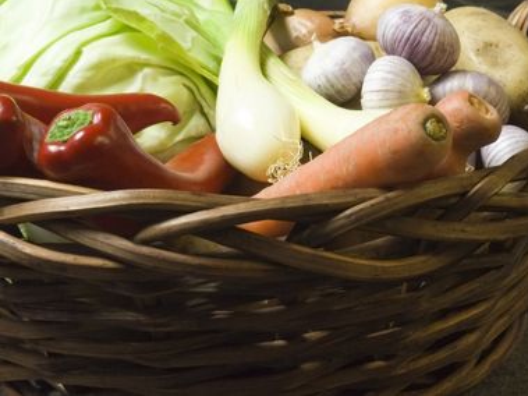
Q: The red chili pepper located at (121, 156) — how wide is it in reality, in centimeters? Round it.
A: Best guess: 4 centimeters.
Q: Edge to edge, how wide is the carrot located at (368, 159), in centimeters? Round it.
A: About 4 centimeters.
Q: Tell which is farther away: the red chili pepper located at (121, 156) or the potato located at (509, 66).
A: The potato, I'd say.
